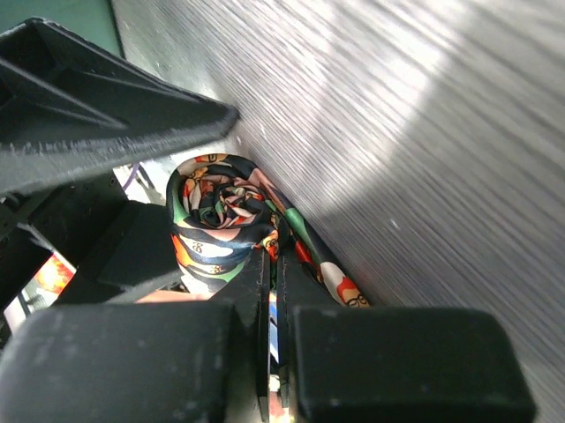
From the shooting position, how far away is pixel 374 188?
80 millimetres

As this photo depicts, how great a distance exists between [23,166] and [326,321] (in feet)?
0.367

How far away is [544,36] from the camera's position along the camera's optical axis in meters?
0.037

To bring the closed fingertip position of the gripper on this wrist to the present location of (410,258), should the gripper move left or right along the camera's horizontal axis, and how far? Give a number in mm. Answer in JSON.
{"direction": "right", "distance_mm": 34}

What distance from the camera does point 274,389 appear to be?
0.332ft

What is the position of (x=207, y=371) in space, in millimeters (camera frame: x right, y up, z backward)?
(-7, -15, -32)

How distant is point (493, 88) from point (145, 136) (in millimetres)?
97

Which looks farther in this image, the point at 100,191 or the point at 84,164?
the point at 100,191

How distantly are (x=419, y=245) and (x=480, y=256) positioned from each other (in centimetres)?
1.5

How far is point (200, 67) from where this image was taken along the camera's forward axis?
131 millimetres

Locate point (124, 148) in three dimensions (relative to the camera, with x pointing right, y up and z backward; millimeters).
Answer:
(-50, 20, -108)

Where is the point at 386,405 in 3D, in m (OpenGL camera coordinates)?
(0.009, -0.017, -0.029)

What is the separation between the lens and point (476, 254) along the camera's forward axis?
64 mm

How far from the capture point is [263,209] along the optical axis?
0.432ft

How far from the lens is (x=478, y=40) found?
1.66 inches

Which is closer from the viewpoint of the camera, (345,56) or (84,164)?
(345,56)

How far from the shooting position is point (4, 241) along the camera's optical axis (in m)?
0.150

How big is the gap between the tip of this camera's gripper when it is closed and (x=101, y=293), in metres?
0.090

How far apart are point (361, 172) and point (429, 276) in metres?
0.029

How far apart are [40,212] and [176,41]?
0.314ft

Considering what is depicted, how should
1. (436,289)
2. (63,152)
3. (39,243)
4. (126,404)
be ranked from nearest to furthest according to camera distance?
(126,404), (436,289), (63,152), (39,243)

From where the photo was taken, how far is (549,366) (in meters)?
0.064

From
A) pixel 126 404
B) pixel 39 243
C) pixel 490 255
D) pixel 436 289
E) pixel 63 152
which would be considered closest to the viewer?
pixel 126 404

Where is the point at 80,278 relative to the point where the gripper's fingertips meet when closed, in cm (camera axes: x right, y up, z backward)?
(-9.9, -1.6, -2.3)

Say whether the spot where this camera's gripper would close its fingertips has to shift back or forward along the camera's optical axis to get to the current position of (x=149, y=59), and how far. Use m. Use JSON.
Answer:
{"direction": "forward", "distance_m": 0.045}

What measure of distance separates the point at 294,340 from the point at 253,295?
0.055 m

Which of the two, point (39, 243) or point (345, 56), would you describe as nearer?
point (345, 56)
